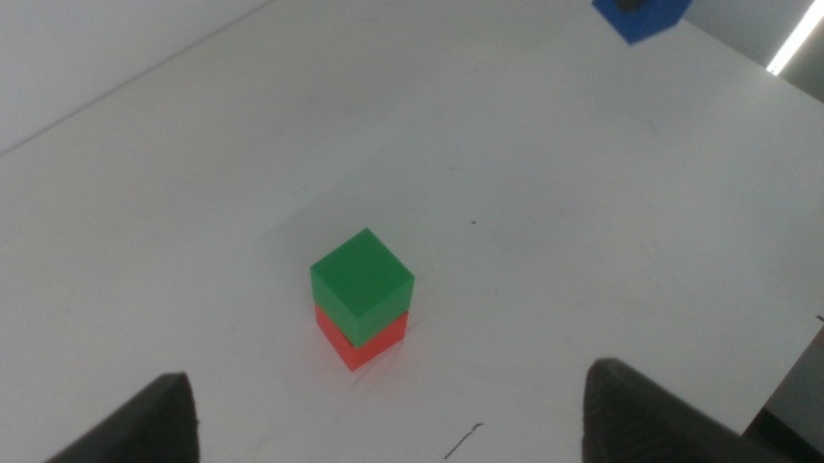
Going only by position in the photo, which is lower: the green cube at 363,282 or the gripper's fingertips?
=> In the photo, the gripper's fingertips appear lower than the green cube at 363,282.
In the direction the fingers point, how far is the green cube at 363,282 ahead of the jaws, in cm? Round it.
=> 28 centimetres along the approach axis.
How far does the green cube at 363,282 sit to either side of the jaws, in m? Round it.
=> 0.01 metres left or so.
